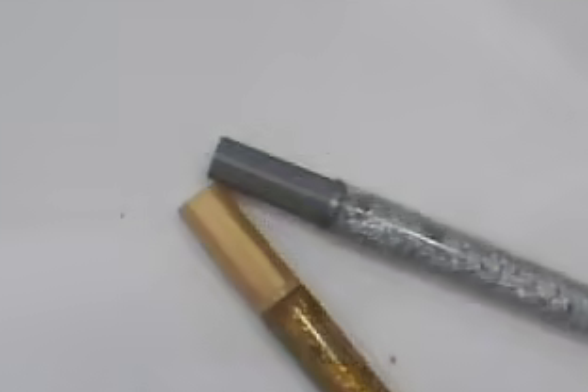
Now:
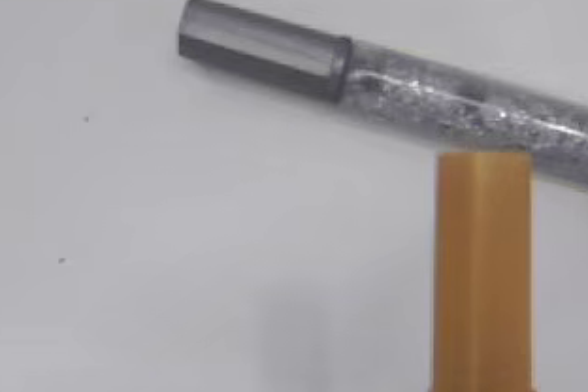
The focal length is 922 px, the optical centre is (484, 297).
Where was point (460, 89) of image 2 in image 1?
[422, 229]
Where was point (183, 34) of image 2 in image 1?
[215, 161]
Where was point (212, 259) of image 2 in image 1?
[206, 335]
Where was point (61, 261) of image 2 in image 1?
[83, 322]
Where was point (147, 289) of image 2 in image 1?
[151, 353]
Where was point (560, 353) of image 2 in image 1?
out of view
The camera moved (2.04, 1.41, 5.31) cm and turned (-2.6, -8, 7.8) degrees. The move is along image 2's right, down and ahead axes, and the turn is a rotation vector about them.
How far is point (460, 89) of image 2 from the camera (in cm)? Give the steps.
Match in image 1: (422, 229)
Lens distortion: small
Without the rotation = (422, 229) rotated by (2.6, 8, -7.8) degrees = (539, 187)
Disparity in y = 187 - 89 = 98 px
Pixels from centre = 187 - 297 = -110 px
Depth = (focal length * move down - pixels from centre * move ahead) / disparity = (922 * 1.41 - (-110) * 5.31) / 98 = (1300.02 - (-584.1)) / 98 = 1884.12 / 98 = 19.2 cm
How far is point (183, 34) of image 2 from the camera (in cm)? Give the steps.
Match in image 1: (215, 161)
Lens distortion: small
Without the rotation = (215, 161) rotated by (2.6, 8, -7.8) degrees = (330, 151)
Disparity in x = 330 - 183 = 147 px
Pixels from centre = 330 - 484 = -154 px
Depth = (focal length * move right - pixels from centre * move ahead) / disparity = (922 * 2.04 - (-154) * 5.31) / 147 = (1880.88 - (-817.74)) / 147 = 2698.62 / 147 = 18.4 cm
